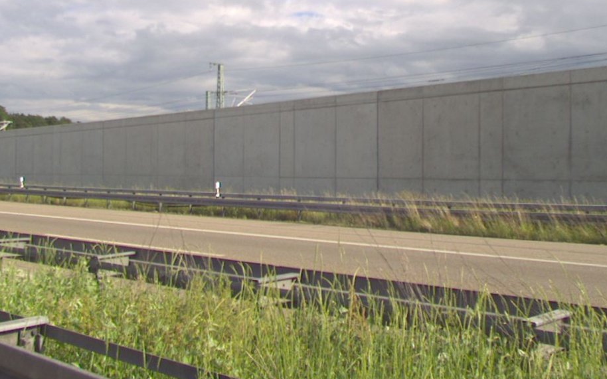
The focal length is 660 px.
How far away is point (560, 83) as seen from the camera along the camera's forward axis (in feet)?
77.9

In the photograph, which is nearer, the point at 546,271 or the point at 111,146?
the point at 546,271

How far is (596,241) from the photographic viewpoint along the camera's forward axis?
56.1ft

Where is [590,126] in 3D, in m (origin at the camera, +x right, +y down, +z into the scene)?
(9.75, -2.11, 23.18)

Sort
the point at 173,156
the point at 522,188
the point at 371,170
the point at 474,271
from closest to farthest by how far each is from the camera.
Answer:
1. the point at 474,271
2. the point at 522,188
3. the point at 371,170
4. the point at 173,156

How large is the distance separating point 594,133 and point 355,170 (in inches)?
383

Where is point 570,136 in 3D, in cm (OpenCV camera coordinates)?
(926, -183, 2362)

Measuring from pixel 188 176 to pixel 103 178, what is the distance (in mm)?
7887

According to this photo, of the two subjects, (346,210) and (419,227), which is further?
(346,210)

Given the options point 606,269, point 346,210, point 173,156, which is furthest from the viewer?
point 173,156

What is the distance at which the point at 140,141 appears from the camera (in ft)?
126

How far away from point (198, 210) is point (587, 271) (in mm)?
19444

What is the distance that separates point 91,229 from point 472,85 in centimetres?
1516

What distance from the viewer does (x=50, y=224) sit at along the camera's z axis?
796 inches

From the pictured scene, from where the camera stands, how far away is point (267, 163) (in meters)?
32.3

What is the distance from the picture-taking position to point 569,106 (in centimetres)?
2362

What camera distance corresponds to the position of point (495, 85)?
25.2 m

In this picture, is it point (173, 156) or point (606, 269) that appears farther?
point (173, 156)

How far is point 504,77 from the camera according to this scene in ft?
81.9

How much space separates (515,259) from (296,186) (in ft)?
62.4

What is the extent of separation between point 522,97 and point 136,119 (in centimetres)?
2280

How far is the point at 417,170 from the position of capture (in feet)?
89.5

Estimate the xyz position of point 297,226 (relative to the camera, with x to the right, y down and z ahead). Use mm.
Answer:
(-209, 1203, 22620)
